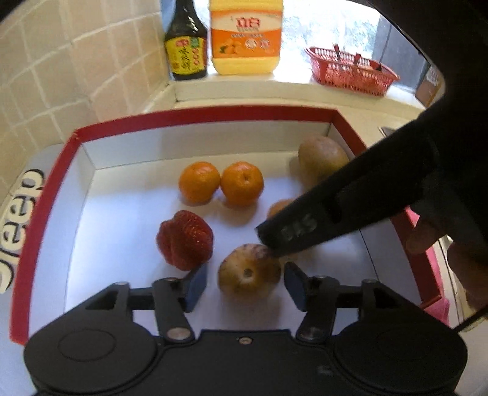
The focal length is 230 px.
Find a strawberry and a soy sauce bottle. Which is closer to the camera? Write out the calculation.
Strawberry: pixel (185, 239), depth ≈ 15.4 cm
Soy sauce bottle: pixel (185, 43), depth ≈ 33.4 cm
Depths: 15.4 < 33.4
Closer to the camera: strawberry
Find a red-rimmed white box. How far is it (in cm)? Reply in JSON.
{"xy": [201, 117], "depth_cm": 21.7}
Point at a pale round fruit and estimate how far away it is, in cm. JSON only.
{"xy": [248, 271], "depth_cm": 13.1}
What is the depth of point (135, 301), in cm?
8.6
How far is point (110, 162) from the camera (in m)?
0.237
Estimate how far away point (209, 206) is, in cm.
22.1
